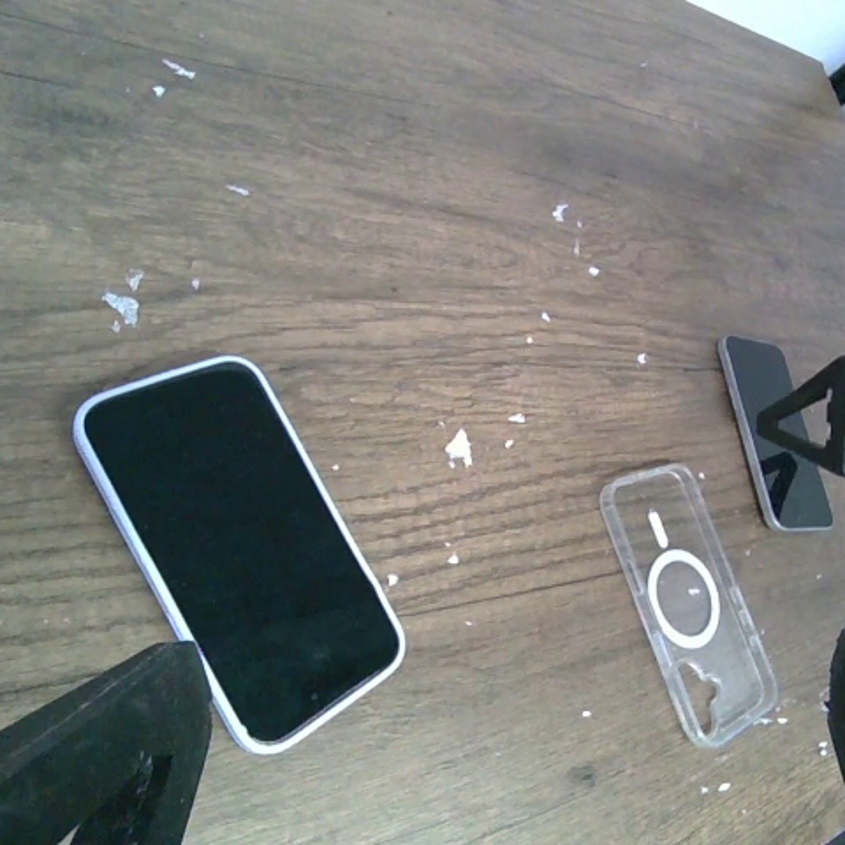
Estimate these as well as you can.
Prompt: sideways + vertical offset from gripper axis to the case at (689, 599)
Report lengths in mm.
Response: 102 mm to the right, 189 mm down

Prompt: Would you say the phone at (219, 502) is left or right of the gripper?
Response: left

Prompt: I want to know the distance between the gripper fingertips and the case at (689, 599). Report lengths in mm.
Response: about 332 mm

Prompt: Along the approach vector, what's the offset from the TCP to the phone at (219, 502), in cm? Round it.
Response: about 16 cm

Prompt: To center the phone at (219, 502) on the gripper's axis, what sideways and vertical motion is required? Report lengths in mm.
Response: 117 mm to the left, 69 mm down

